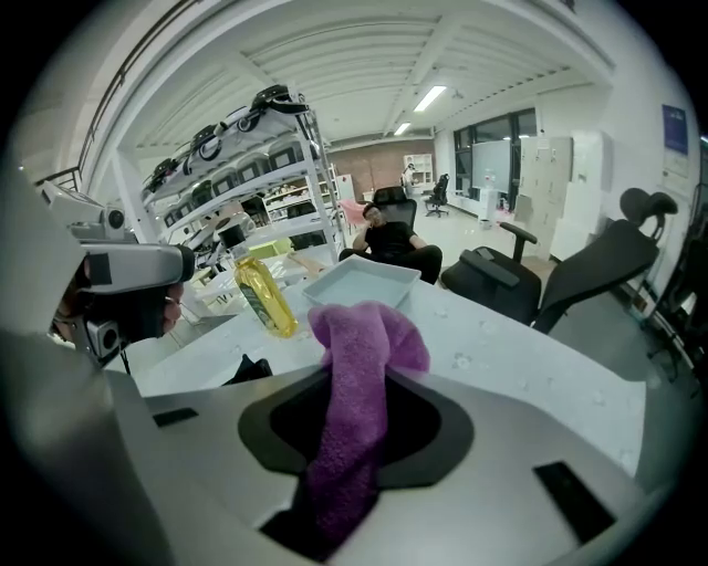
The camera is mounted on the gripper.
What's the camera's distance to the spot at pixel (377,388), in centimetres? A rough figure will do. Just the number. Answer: 7
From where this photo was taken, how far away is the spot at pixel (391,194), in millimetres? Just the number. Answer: 1578
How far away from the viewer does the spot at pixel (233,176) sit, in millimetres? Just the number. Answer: 1063
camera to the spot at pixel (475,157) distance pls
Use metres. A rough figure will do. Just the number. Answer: 3.32
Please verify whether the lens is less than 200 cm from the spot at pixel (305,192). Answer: No.
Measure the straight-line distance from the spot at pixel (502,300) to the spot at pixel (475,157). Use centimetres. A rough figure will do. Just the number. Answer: 505
